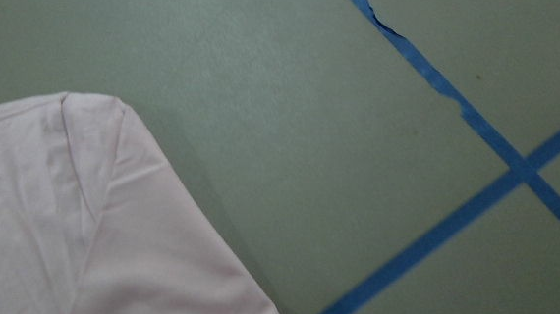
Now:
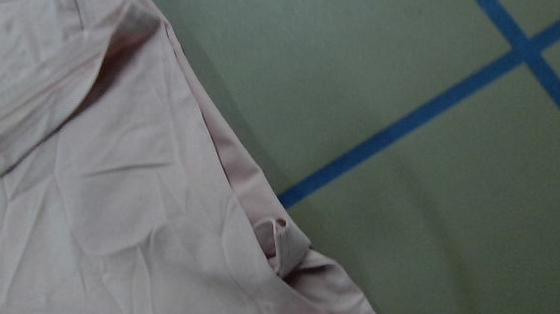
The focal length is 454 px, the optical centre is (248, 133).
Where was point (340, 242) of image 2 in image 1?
out of view
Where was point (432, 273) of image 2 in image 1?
out of view
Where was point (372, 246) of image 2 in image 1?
out of view
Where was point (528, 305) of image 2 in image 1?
out of view
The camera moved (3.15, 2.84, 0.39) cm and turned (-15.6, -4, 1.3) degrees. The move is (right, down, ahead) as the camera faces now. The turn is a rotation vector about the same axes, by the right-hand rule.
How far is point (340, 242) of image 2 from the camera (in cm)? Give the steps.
Same point in image 1: out of view, so can't triangulate
Estimated depth ≈ 24.3 cm
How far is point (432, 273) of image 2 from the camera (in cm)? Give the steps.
Same point in image 1: out of view, so can't triangulate
Estimated depth ≈ 23.4 cm
